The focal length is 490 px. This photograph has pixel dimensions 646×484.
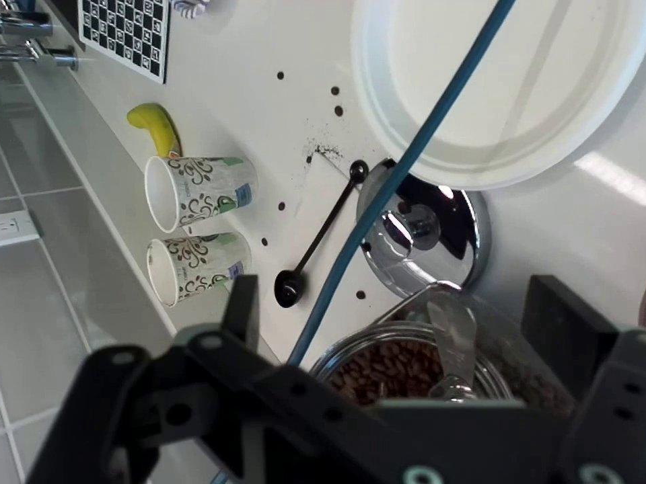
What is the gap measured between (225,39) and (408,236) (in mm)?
359

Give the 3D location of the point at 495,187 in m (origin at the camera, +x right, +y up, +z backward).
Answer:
(0.117, 0.037, -0.343)

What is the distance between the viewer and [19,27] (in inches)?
43.68

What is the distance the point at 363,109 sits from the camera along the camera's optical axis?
16.43 inches

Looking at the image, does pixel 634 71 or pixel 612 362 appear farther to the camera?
pixel 634 71

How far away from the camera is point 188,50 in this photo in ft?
2.185

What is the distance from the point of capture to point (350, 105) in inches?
17.92

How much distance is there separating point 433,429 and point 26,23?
1380 millimetres

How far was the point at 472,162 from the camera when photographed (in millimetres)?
358

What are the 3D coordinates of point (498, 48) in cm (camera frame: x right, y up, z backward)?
(11.8, 13.0, -34.0)

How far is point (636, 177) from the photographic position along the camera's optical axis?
0.295 metres

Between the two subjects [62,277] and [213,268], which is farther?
[62,277]

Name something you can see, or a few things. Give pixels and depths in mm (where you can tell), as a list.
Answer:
- chrome lid (427, 234): 402 mm
- blue cable (387, 191)
- clear scoop (454, 330)

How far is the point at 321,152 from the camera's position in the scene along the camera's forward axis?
1.636 feet

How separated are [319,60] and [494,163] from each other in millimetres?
215

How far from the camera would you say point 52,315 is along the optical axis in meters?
0.622

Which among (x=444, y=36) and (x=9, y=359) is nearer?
(x=444, y=36)

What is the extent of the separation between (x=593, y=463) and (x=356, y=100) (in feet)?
1.341
